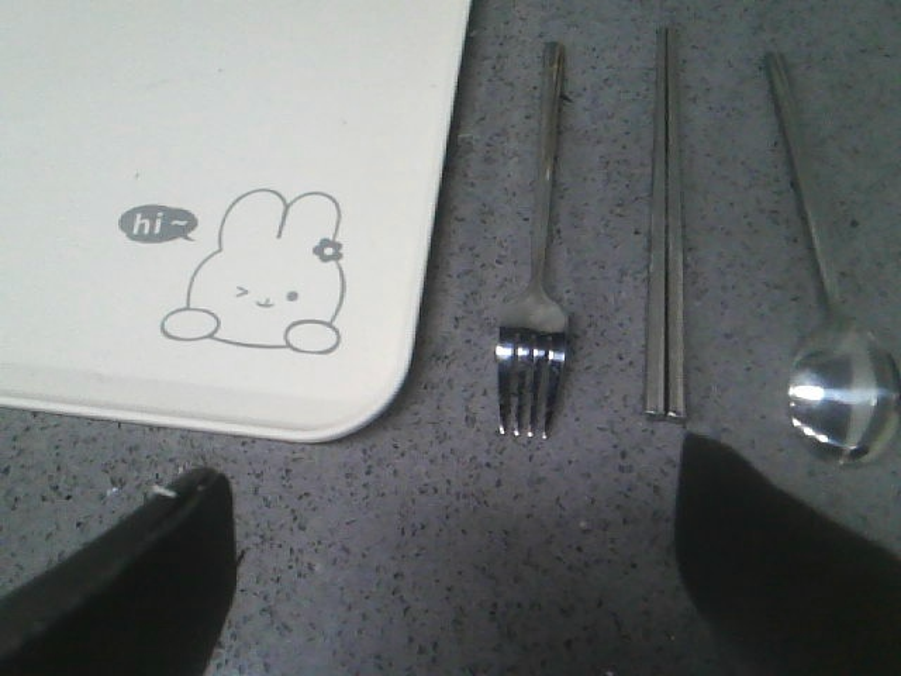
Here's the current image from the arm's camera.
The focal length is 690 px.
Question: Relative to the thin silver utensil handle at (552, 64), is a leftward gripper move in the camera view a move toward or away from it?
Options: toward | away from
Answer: away from

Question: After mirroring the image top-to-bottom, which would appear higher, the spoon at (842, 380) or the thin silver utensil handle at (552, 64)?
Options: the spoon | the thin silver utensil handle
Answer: the spoon

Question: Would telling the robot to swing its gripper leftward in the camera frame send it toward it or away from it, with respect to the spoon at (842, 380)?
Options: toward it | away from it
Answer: away from it

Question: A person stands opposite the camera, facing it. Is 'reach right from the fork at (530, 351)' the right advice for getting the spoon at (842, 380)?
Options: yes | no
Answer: no

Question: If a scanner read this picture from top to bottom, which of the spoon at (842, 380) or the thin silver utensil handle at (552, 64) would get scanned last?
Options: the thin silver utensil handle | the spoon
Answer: the spoon

